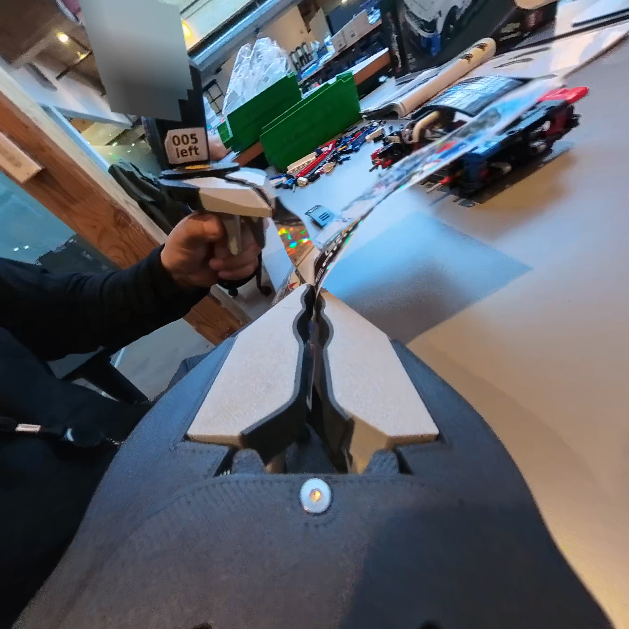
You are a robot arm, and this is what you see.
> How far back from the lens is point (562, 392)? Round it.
13 cm
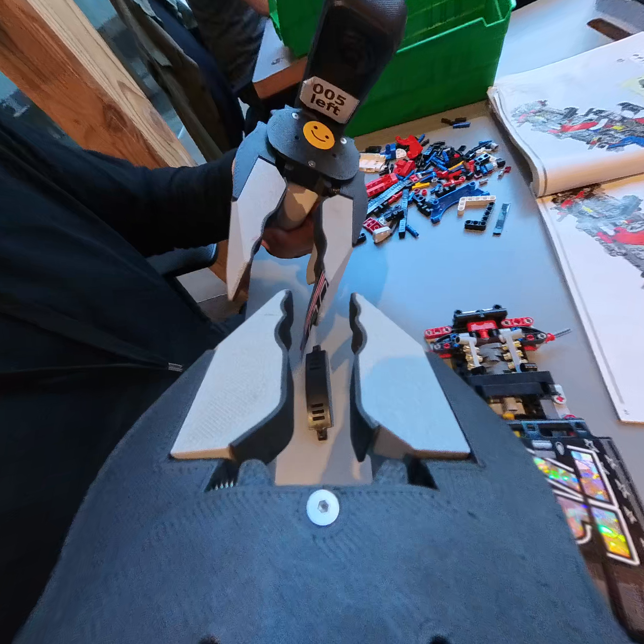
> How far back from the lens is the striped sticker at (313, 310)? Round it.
18 cm
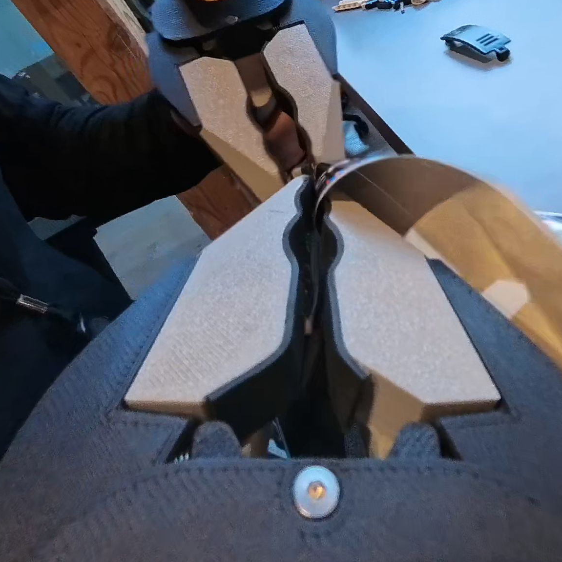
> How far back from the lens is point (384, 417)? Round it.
7 cm
